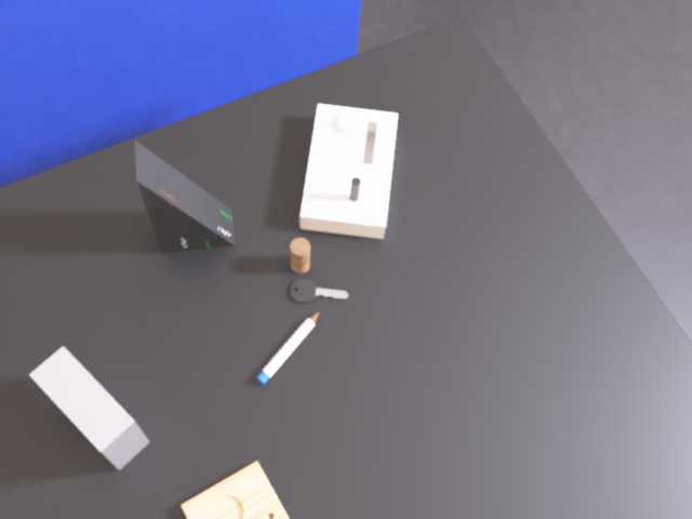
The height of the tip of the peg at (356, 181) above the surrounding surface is 34 mm.
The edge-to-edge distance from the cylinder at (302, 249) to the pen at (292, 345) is 47 mm.
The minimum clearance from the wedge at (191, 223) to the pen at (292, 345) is 110 mm.
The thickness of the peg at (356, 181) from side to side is 10 mm.
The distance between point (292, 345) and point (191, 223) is 152 mm.
